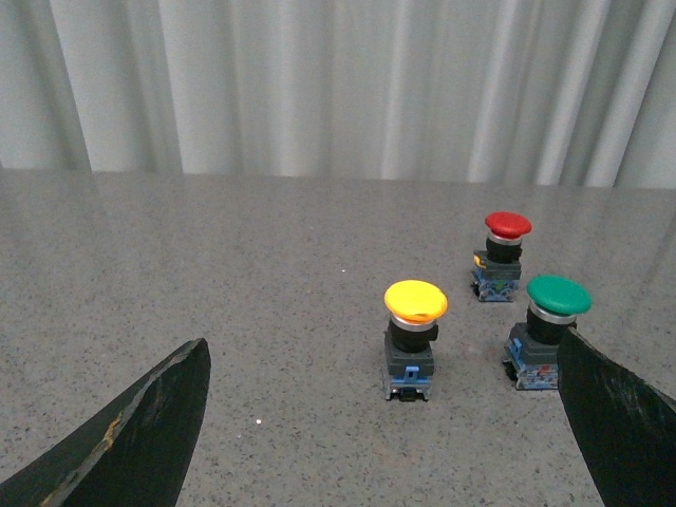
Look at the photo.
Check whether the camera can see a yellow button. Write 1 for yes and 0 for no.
1

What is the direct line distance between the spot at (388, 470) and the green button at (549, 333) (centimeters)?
~13.2 cm.

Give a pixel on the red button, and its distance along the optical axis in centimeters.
(504, 255), 36.1 cm

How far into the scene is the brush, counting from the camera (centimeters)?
Not in this picture.

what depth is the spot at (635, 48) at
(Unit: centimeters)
~59.3 cm.

